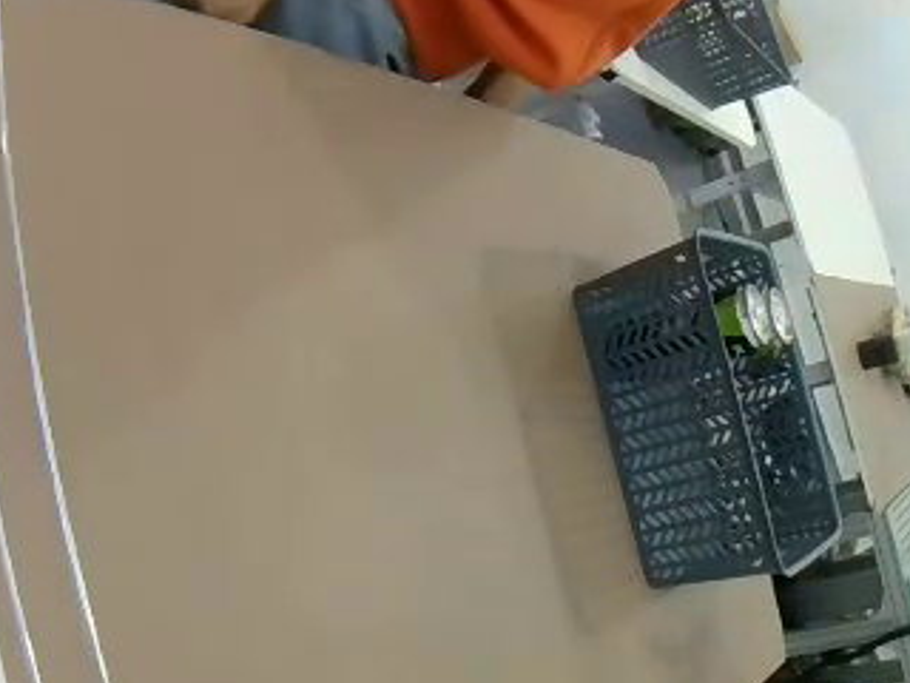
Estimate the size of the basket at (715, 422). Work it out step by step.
Real size: about 27.1 cm
Opposite edges: (667, 252), (752, 574)
Size in the image = sqrt((752 - 667)^2 + (574 - 252)^2) = 333 px
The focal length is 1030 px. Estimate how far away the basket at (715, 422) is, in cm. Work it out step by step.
Depth = focal length * real size / size in the image = 1030 * 27.1 / 333 = 83.8 cm
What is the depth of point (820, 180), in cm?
262.7
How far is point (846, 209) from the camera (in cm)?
283.0
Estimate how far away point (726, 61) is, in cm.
138.2
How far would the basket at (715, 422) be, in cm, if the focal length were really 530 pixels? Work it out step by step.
Depth = focal length * real size / size in the image = 530 * 27.1 / 333 = 43.1 cm
